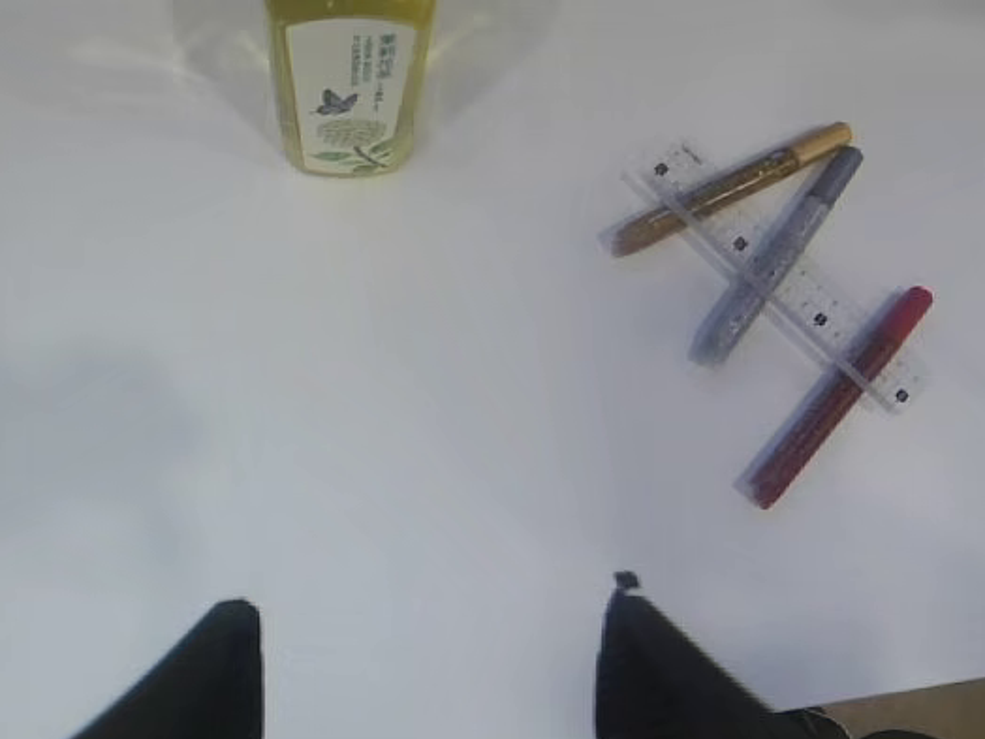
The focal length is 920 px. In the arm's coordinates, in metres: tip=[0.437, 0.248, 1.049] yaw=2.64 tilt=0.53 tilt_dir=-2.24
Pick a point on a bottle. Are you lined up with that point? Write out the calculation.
Bottle: pixel (348, 57)
Going straight down, the gripper lands at: (357, 595)
Offset right in the image ~ -0.009 m
Offset up in the image ~ 0.190 m
Image right, in the arm's axes = (cos(yaw), sin(yaw)) = (cos(2.64), sin(2.64)) = (-0.877, 0.481)
Image up, in the arm's axes = (-sin(yaw), cos(yaw)) = (-0.481, -0.877)
Move = offset right * image right + offset up * image up = -0.009 * (-0.877, 0.481) + 0.190 * (-0.481, -0.877) = (-0.083, -0.171) m
New position = tip + move = (0.437, 0.248) + (-0.083, -0.171) = (0.354, 0.077) m
Length of the move = sqrt((-0.083)**2 + (-0.171)**2) = 0.190 m
Lined up (within 0.02 m)? 0.190 >= 0.02, so no
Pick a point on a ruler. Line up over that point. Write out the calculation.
Ruler: pixel (809, 309)
Going straight down, the gripper lands at: (357, 595)
Offset right in the image ~ 0.212 m
Offset up in the image ~ 0.135 m
Image right, in the arm's axes = (cos(yaw), sin(yaw)) = (cos(2.64), sin(2.64)) = (-0.877, 0.481)
Image up, in the arm's axes = (-sin(yaw), cos(yaw)) = (-0.481, -0.877)
Move = offset right * image right + offset up * image up = 0.212 * (-0.877, 0.481) + 0.135 * (-0.481, -0.877) = (-0.251, -0.016) m
New position = tip + move = (0.437, 0.248) + (-0.251, -0.016) = (0.186, 0.232) m
Length of the move = sqrt((-0.251)**2 + (-0.016)**2) = 0.252 m
Lined up before the move (within 0.02 m)? 0.252 >= 0.02, so no
